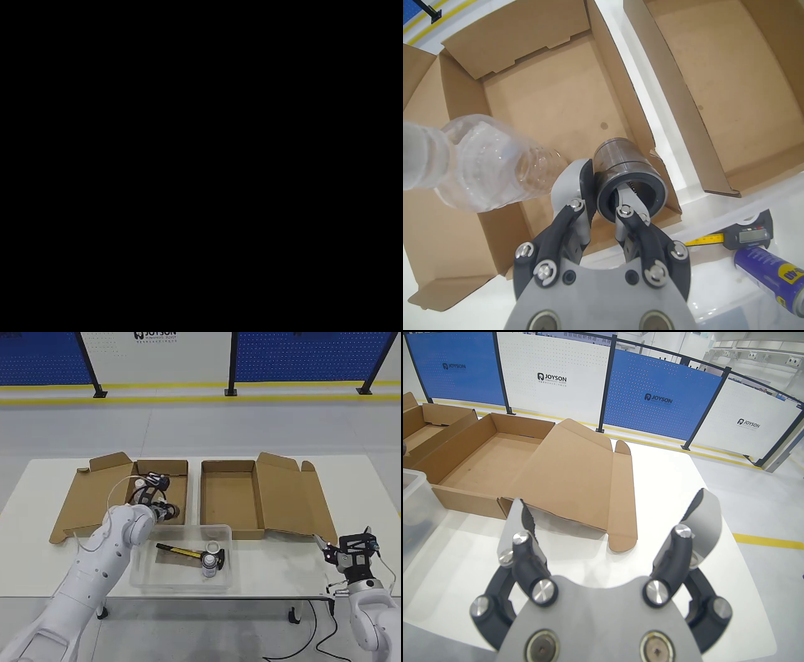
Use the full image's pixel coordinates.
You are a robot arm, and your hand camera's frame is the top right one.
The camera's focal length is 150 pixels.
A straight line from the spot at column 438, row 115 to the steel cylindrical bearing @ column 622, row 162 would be 25.0 cm long.
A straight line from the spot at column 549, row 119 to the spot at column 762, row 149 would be 32.3 cm long.
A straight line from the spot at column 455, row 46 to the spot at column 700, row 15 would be 37.1 cm long.
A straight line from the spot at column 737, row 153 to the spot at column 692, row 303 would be 23.3 cm long.
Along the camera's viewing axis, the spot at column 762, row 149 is 20.5 cm out.
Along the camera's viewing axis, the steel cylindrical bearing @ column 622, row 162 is 12.0 cm out.
